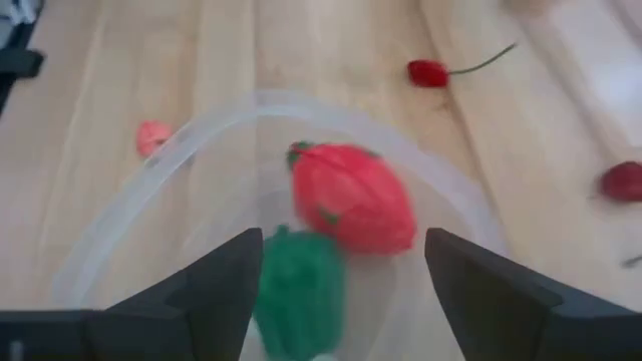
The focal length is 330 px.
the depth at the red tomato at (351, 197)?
5.6 inches
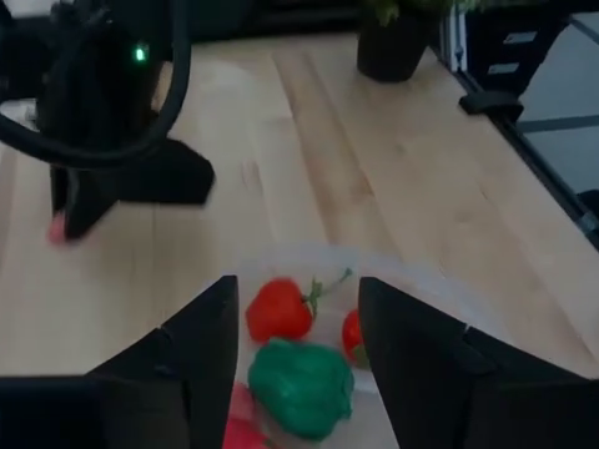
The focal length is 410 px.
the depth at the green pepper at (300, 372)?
8.0 inches
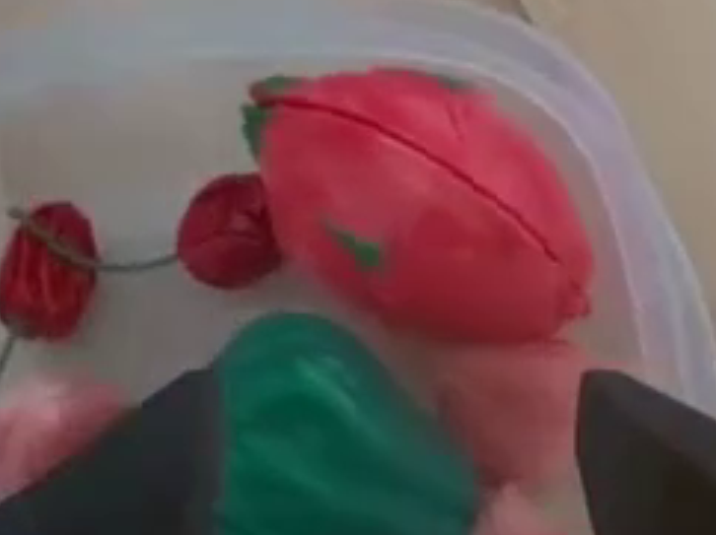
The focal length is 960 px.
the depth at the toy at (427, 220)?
6.3 inches
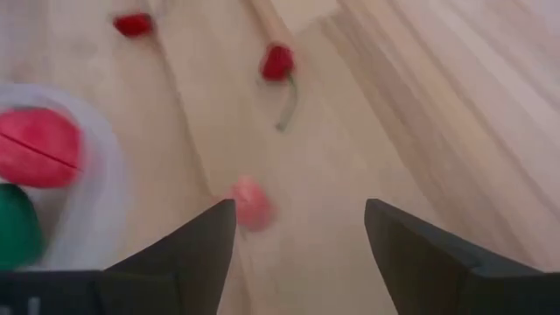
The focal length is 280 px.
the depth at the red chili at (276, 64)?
7.1 inches
